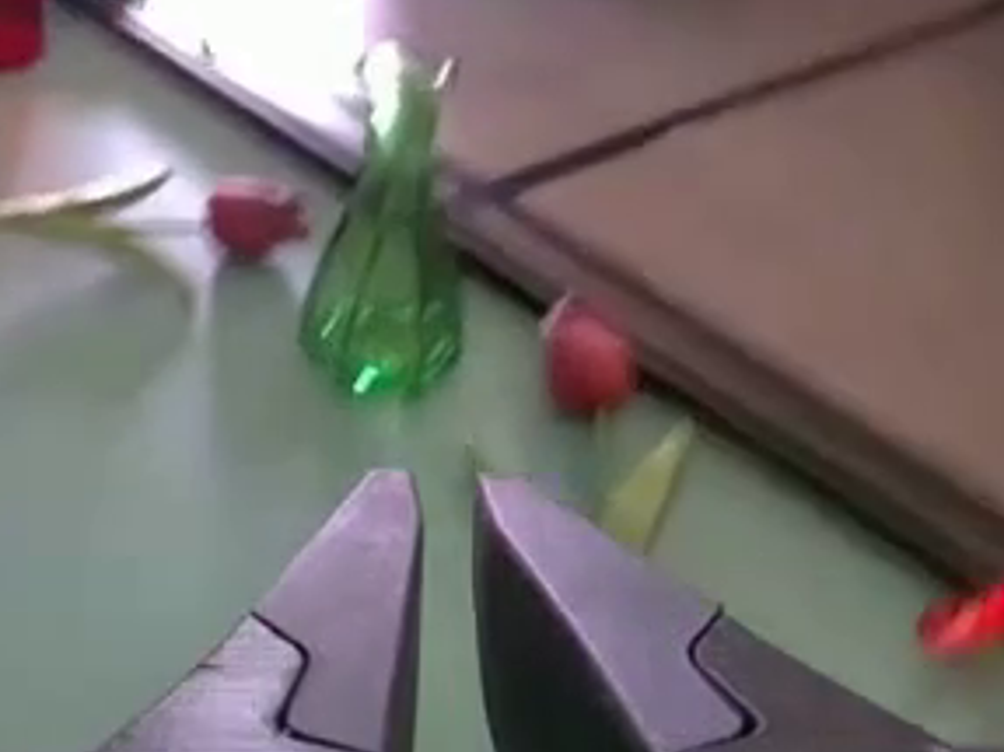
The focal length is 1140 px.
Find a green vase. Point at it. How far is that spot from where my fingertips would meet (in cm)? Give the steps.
Where the fingertips would meet: at (466, 530), depth ~ 10.9 cm
Green vase: at (383, 309), depth ~ 42.7 cm
Ahead = object depth - fingertip depth = 42.7 - 10.9 = 31.8 cm
Right of the fingertips ~ -0.1 cm
Down from the fingertips ~ -2.9 cm
Distance = sqrt(ahead**2 + right**2 + down**2) = sqrt(31.8**2 + (-0.1)**2 + (-2.9)**2) = 31.9 cm
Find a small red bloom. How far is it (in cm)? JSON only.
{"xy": [988, 620], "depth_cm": 34.5}
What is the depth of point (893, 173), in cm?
240.5
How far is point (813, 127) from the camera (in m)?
2.549
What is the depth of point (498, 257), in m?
0.507
